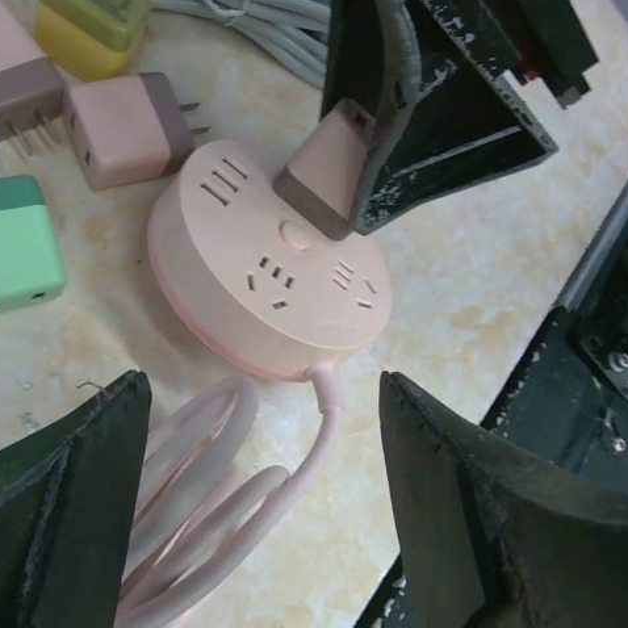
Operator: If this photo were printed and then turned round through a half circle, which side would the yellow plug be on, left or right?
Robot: right
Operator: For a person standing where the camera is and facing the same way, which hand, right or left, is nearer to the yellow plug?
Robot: left
